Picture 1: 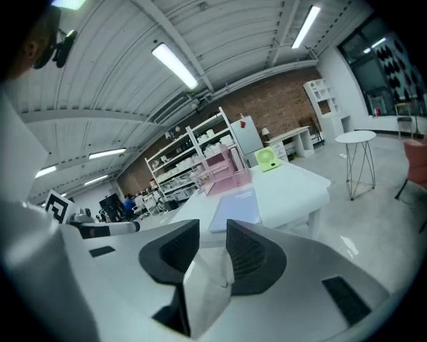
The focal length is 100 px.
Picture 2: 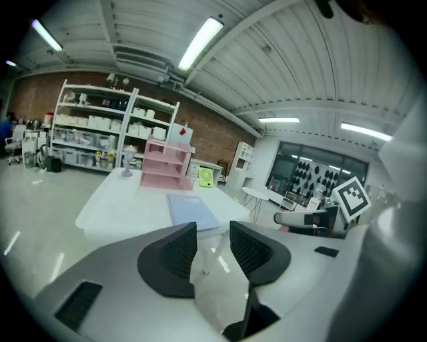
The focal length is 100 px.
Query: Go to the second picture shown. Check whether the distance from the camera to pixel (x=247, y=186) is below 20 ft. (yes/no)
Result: yes
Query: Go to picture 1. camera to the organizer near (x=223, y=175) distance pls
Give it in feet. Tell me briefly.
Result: Somewhere near 2 ft.
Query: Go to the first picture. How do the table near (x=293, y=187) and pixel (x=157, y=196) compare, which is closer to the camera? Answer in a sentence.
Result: The table near (x=293, y=187) is in front.
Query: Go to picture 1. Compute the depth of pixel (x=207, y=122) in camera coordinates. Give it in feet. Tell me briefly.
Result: Approximately 8 ft.
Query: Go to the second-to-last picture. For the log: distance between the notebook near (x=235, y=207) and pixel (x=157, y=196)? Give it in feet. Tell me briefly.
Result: Roughly 14 ft.
